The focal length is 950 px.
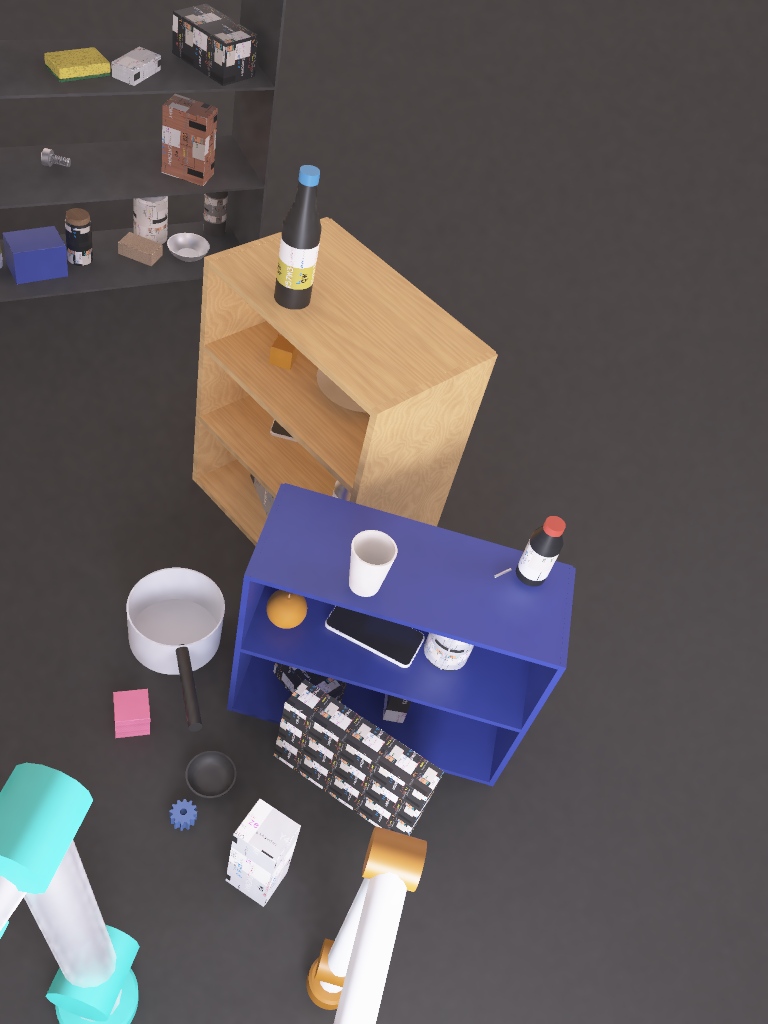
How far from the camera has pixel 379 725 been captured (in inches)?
66.89

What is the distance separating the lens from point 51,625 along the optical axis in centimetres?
171.8

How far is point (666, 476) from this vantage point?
229.1cm

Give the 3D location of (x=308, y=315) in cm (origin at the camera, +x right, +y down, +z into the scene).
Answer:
(-12.3, -31.9, 154.9)

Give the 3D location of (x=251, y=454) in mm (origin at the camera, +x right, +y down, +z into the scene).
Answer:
(-253, -110, 1819)

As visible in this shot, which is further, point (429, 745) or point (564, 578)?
point (429, 745)

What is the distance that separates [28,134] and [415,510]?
1812 mm

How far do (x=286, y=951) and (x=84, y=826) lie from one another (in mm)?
370

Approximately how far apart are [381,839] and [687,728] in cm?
99.6

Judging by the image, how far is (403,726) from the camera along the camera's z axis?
1.707 metres

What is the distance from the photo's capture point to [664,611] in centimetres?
201.1

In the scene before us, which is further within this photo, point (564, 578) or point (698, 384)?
point (698, 384)

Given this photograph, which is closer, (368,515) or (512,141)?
(368,515)

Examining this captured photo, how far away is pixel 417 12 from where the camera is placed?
3.843 metres

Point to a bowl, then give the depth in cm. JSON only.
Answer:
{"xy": [210, 774], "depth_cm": 158.7}

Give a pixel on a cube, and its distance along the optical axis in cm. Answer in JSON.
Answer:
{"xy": [283, 353], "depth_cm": 169.8}

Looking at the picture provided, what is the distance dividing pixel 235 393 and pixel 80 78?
76.7 cm

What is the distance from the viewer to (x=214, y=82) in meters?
2.106

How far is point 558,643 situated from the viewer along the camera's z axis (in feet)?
4.619
